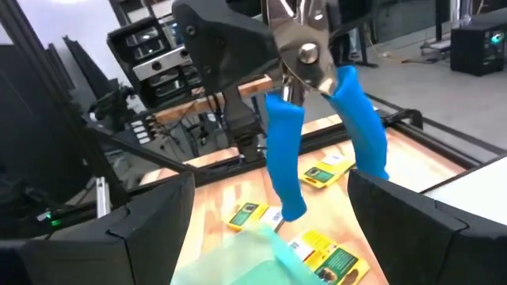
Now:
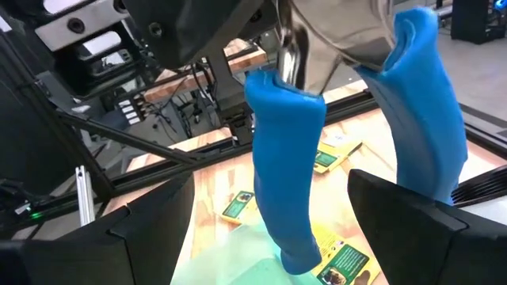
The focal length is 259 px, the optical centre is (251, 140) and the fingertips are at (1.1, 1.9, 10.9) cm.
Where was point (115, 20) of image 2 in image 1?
[180, 62]
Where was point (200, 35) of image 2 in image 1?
[237, 73]
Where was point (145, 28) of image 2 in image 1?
[201, 68]
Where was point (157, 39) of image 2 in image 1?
[207, 75]
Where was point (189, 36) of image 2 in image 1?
[229, 73]
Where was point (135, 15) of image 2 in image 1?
[194, 60]
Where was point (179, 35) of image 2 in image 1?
[221, 72]
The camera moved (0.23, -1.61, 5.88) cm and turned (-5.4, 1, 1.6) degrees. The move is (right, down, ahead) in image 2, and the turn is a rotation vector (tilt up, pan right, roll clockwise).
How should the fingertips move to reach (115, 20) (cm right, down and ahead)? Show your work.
In image 1: (180, 62)
Lens distortion: small
Corrected for the turn = (180, 62) rotated by (5.4, -1, -1.6) degrees = (170, 36)
Shift in x = 170 - 115 = 55 px
Pixels from centre = 170 - 251 = -81 px
Depth = (focal length * move right - pixels from centre * move ahead) / shift = (259 * 0.23 - (-81) * 5.88) / 55 = (59.57 - (-476.28)) / 55 = 535.85 / 55 = 9.7 cm
Right of the camera = (x - centre x) * depth / focal length = (115 - 251) * 9.7 / 259 = -5.1 cm
Down from the camera = (y - centre y) * depth / focal length = (20 - 140) * 9.7 / 259 = -4.5 cm
Offset = (right, down, depth) - fingertips = (-5.1, -4.5, 9.7) - (1.1, 1.9, 10.9) = (-6.2, -6.4, -1.2) cm
Would the fingertips close on that exact spot? no
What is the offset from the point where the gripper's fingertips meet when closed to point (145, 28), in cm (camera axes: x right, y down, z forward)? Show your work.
In image 1: (201, 68)
Lens distortion: small
Corrected for the turn = (201, 68) rotated by (5.4, -1, -1.6) degrees = (192, 42)
Shift in x = 192 - 145 = 47 px
Pixels from centre = 192 - 251 = -59 px
Depth = (focal length * move right - pixels from centre * move ahead) / shift = (259 * 0.23 - (-59) * 5.88) / 47 = (59.57 - (-346.92)) / 47 = 406.49 / 47 = 8.6 cm
Right of the camera = (x - centre x) * depth / focal length = (145 - 251) * 8.6 / 259 = -3.5 cm
Down from the camera = (y - centre y) * depth / focal length = (28 - 140) * 8.6 / 259 = -3.7 cm
Offset = (right, down, depth) - fingertips = (-3.5, -3.7, 8.6) - (1.1, 1.9, 10.9) = (-4.6, -5.6, -2.3) cm
Would the fingertips close on that exact spot? no
